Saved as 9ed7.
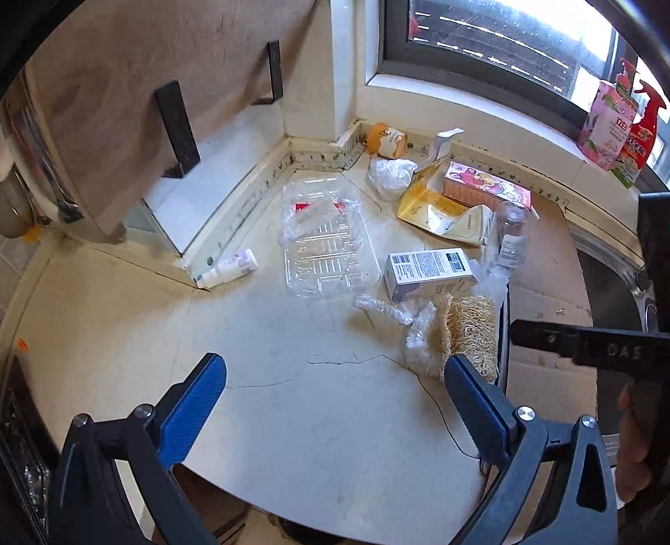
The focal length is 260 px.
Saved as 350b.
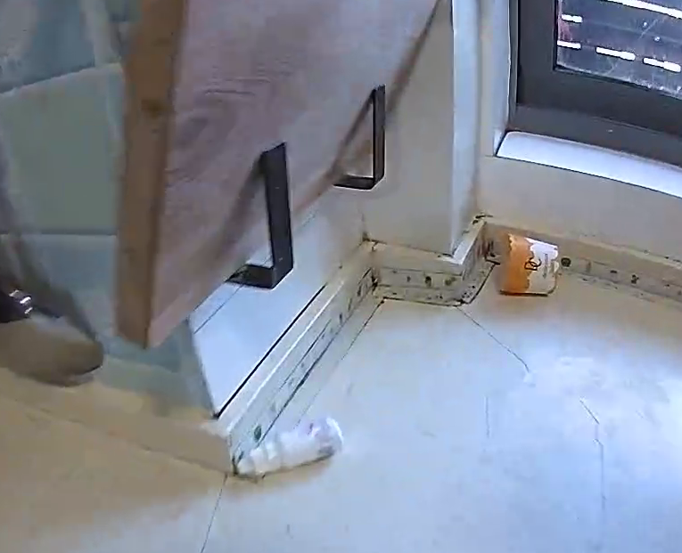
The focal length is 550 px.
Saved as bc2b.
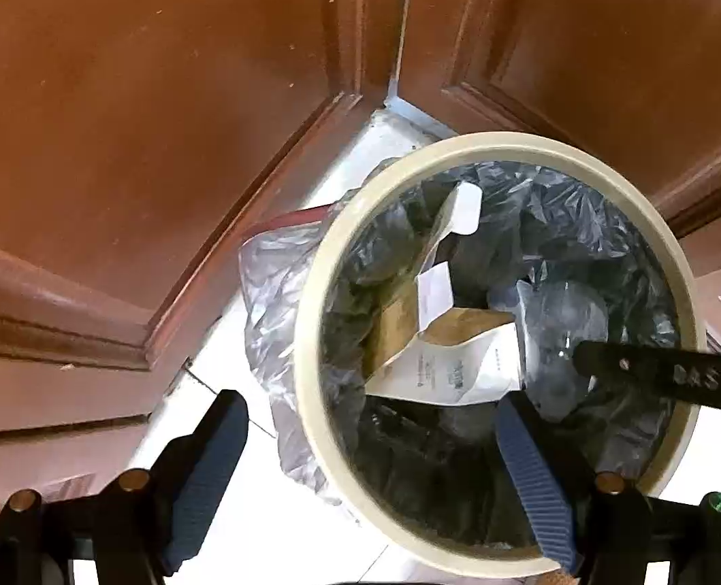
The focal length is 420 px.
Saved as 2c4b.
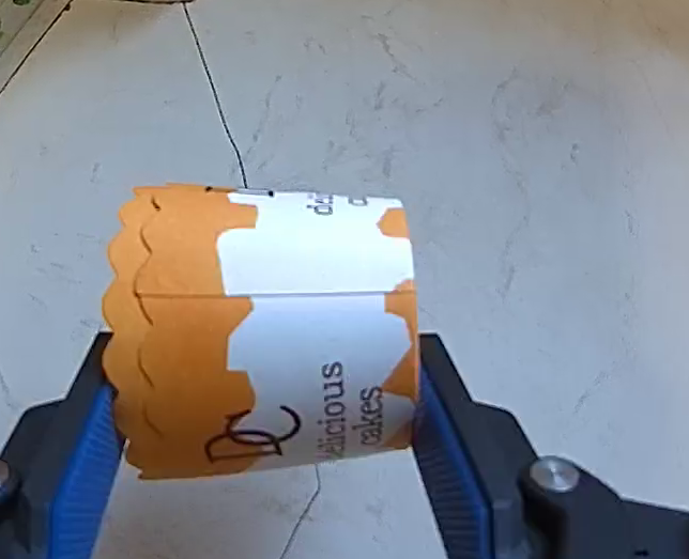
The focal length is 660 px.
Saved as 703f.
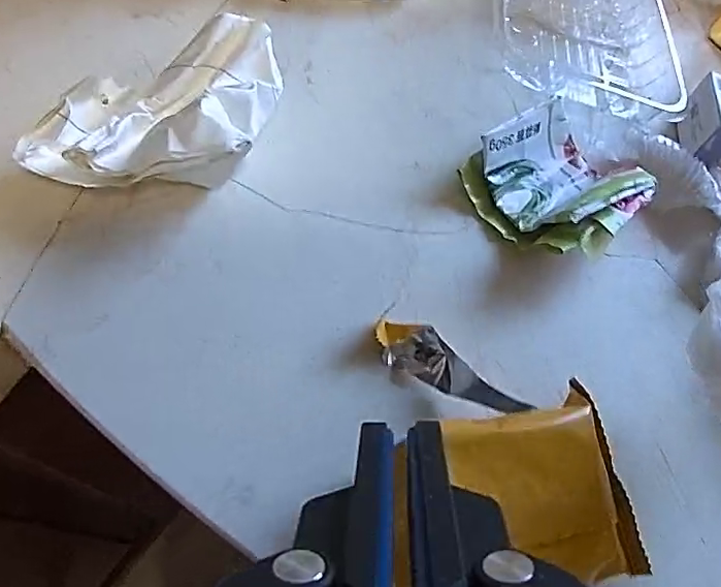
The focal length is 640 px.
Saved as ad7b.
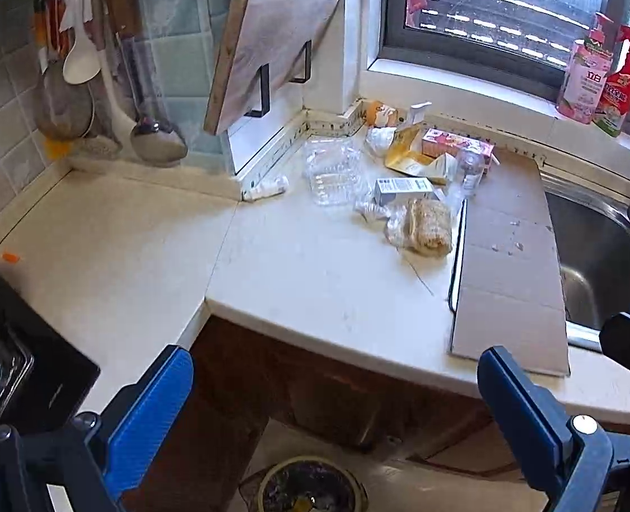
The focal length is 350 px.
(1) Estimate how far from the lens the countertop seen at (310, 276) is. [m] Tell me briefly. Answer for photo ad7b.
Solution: Roughly 0.453 metres from the viewpoint.
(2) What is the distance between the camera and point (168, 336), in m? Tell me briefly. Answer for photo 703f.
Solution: Approximately 0.201 metres.
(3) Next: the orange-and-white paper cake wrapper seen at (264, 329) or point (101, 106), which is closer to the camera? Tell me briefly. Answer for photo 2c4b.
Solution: The nearer one is the orange-and-white paper cake wrapper seen at (264, 329).
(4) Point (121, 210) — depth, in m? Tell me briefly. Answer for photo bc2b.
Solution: Roughly 0.194 metres.
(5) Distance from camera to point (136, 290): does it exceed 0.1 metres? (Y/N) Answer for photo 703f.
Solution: Y
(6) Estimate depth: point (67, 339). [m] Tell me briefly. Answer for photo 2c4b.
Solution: It's roughly 0.215 metres from the lens.
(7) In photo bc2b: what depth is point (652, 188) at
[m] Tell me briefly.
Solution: 0.298 metres.
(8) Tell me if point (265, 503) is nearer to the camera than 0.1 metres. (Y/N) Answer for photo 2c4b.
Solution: N
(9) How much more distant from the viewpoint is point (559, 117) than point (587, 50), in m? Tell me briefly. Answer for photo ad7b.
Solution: Point (559, 117) sits 0.125 metres further back.
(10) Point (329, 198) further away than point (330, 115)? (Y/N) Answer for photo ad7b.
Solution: N
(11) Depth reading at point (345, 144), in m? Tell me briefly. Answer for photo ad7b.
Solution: 0.593 metres, roughly.
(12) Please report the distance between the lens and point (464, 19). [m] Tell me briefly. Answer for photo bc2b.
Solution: The depth is 0.286 metres.
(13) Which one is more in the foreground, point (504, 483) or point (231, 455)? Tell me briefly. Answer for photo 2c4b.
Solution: Point (504, 483) is closer.
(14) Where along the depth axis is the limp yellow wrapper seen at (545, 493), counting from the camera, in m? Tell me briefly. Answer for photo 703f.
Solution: It's about 0.171 metres away.
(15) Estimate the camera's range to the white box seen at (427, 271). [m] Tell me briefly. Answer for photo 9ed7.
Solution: 0.250 metres.
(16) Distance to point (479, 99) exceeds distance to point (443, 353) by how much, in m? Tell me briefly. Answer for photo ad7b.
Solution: 0.258 metres, approximately.
